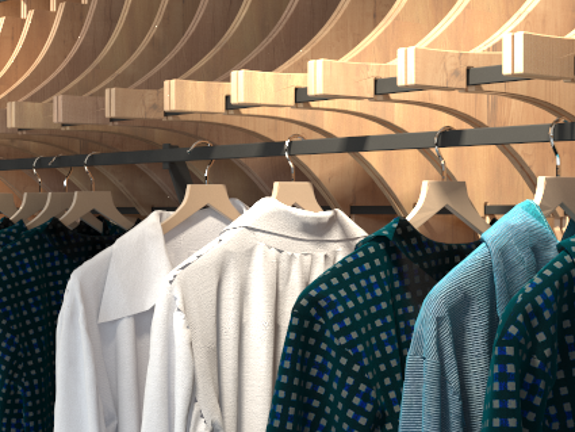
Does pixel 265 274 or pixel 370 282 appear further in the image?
pixel 265 274

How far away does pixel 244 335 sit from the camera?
2.04m

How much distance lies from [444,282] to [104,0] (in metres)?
2.28

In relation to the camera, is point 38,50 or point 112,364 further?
point 38,50

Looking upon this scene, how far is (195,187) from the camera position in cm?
225

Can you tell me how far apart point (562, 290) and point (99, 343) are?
91 cm

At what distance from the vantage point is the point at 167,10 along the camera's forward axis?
129 inches

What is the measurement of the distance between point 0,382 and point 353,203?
2.92 feet

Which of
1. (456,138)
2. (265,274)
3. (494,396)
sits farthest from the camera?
(265,274)

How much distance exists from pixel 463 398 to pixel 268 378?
0.54m

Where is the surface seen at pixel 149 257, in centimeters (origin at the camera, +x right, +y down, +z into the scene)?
(-25, 8, 215)

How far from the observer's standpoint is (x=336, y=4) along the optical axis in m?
2.95

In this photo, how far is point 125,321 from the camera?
6.96ft

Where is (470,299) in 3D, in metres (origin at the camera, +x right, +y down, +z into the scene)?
(0.23, 0.11, 1.56)

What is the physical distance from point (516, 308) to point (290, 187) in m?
0.72

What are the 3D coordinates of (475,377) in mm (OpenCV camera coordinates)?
(239, 206, 1563)

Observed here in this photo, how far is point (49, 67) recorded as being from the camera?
3.65 meters

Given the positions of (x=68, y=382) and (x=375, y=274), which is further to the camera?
(x=68, y=382)

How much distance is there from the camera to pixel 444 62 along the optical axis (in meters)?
1.79

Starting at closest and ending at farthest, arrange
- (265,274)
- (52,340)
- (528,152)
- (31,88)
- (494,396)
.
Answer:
1. (494,396)
2. (265,274)
3. (528,152)
4. (52,340)
5. (31,88)

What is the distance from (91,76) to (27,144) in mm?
286

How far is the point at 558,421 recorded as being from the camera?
60.1 inches

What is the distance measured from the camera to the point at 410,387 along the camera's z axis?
154 cm
